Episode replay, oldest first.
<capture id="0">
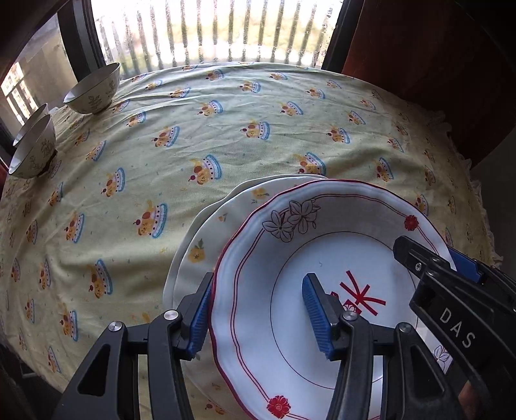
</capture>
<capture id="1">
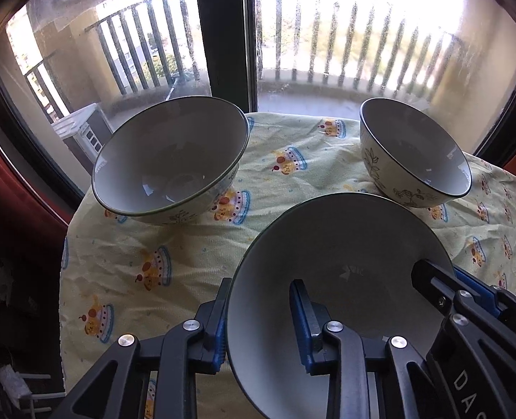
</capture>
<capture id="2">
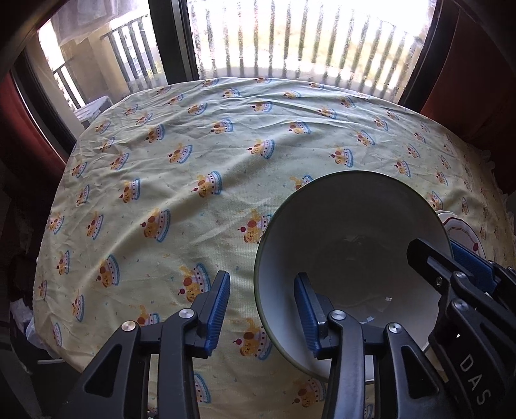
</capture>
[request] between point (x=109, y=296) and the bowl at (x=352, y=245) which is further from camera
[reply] point (x=109, y=296)
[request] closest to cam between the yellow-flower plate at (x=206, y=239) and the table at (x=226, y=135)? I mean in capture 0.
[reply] the yellow-flower plate
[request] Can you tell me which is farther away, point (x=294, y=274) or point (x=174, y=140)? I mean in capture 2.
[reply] point (x=174, y=140)
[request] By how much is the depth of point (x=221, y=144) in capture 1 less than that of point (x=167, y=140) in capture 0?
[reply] 1.6 inches
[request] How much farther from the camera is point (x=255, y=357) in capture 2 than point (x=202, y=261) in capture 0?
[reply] 1.2 inches
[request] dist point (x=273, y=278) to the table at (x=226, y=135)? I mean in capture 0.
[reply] 7.2 inches
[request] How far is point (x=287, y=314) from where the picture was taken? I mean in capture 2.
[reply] 4.1 inches
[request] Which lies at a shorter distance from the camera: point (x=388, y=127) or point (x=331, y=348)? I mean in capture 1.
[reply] point (x=331, y=348)
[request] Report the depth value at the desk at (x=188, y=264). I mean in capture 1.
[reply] 6.5 inches
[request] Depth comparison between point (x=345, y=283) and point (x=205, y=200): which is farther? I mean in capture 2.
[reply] point (x=205, y=200)
